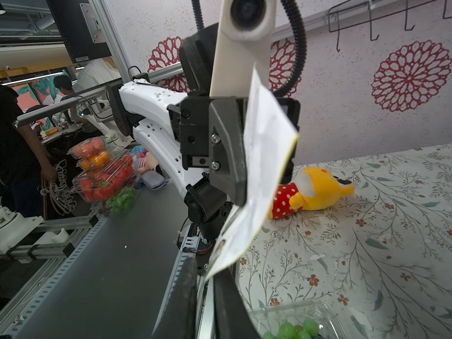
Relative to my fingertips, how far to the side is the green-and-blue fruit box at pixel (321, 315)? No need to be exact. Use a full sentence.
The lateral shift required before the jaws line up with the green-and-blue fruit box at pixel (321, 315) is 18 centimeters to the right.

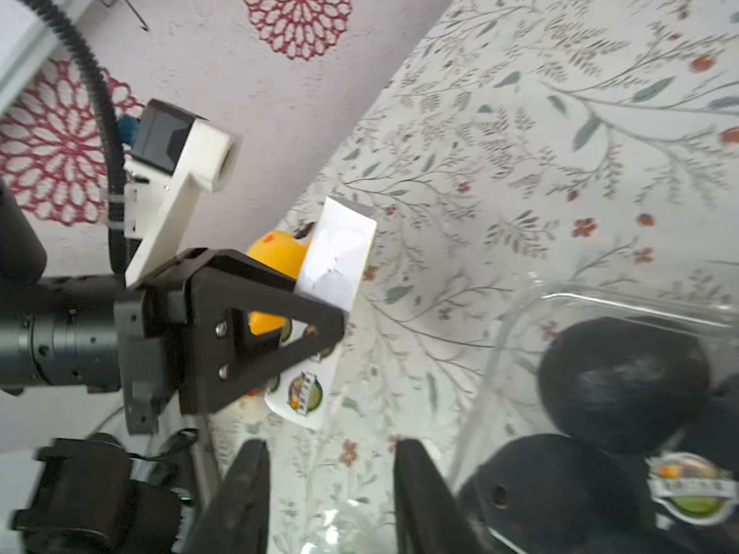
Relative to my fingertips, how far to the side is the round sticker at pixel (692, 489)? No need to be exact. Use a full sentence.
The lateral shift required before the jaws line up with the round sticker at pixel (692, 489) is 13 centimeters to the right.

